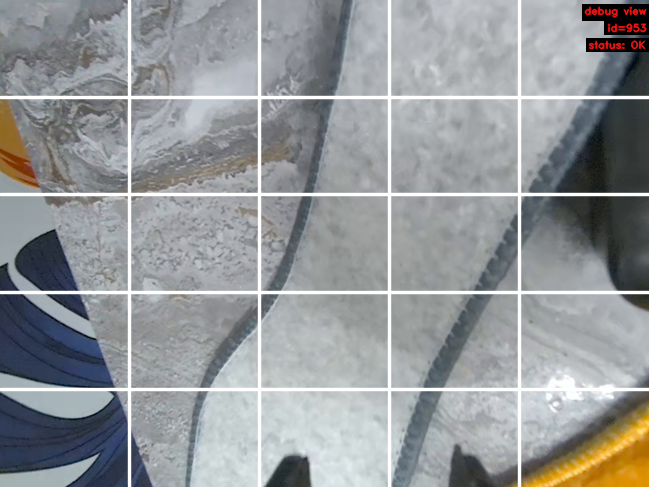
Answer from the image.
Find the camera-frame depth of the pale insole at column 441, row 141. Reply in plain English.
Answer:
Along the camera's viewing axis, the pale insole at column 441, row 141 is 0.112 m out.
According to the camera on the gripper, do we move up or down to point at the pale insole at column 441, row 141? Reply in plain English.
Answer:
For the fingers to point right at the pale insole at column 441, row 141, the wrist-cam view says move up.
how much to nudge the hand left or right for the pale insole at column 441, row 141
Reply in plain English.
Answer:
The left/right displacement of the pale insole at column 441, row 141 relative to the tool tip is 0.016 m right.
